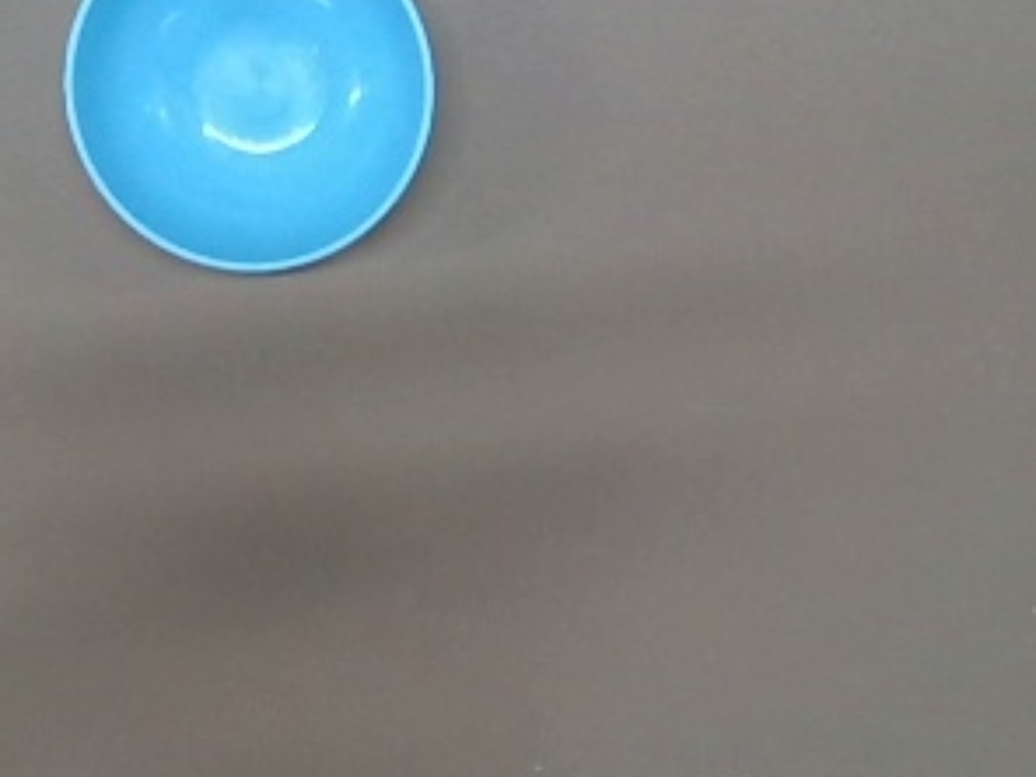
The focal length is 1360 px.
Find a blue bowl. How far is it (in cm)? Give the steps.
Location: (253, 71)
Edge pixels: (68, 87), (432, 87)
Size in the image = 432 - 68 = 364 px
Actual size: about 13.5 cm
Depth = focal length * actual size / size in the image = 1360 * 13.5 / 364 = 50.4 cm
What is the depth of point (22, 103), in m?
0.544
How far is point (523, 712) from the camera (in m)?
0.604
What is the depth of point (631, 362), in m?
0.574
